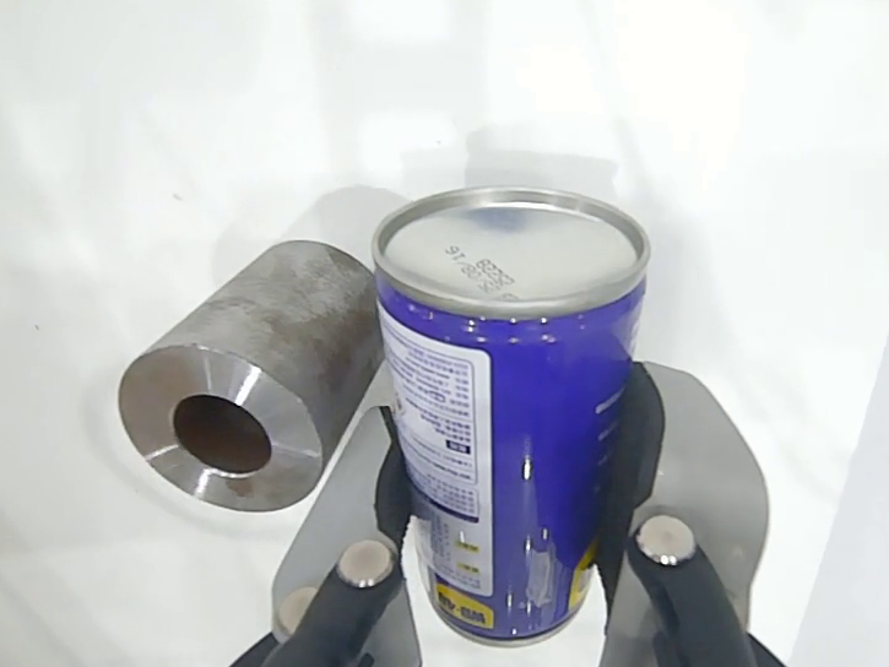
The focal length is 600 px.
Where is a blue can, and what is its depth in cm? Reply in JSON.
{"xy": [509, 298], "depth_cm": 8.4}
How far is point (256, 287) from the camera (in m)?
0.116
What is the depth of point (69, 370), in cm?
16.3
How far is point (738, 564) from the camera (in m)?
0.086
